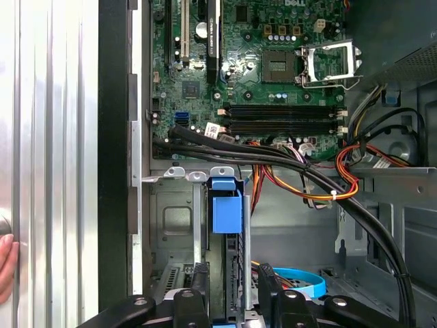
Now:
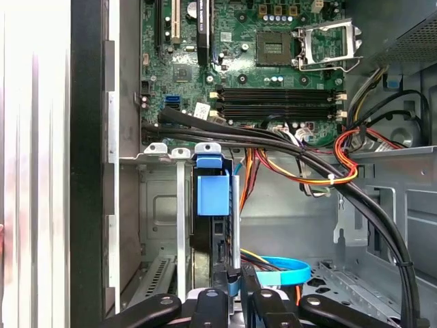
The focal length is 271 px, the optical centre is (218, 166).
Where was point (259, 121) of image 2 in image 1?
[264, 136]
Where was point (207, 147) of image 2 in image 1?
[222, 170]
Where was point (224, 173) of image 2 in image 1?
[236, 194]
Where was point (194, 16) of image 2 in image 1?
[203, 36]
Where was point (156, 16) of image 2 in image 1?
[166, 36]
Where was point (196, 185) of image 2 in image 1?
[212, 206]
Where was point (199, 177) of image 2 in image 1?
[214, 198]
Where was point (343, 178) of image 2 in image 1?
[344, 194]
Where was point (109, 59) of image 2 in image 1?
[132, 91]
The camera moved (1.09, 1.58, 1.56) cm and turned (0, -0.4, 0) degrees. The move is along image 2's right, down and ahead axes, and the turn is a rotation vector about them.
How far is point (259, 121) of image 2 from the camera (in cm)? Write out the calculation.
Match in image 1: (264, 136)
Lens distortion: small
Corrected for the turn = (264, 136) rotated by (0, 0.4, 0) degrees = (266, 136)
Parallax in y = 136 - 121 = 15 px
Pixels from centre = 136 - 166 = -30 px
Depth = (focal length * move down - pixels from centre * move ahead) / parallax = (271 * 1.58 - (-30) * 1.56) / 15 = (428.18 - (-46.8)) / 15 = 474.98 / 15 = 31.7 cm
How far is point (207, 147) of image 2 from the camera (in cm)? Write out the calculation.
Match in image 1: (222, 170)
Lens distortion: small
Corrected for the turn = (222, 170) rotated by (0, 0.4, 0) degrees = (224, 170)
Parallax in y = 170 - 147 = 23 px
Pixels from centre = 170 - 166 = 4 px
Depth = (focal length * move down - pixels from centre * move ahead) / parallax = (271 * 1.58 - 4 * 1.56) / 23 = (428.18 - 6.24) / 23 = 421.94 / 23 = 18.3 cm
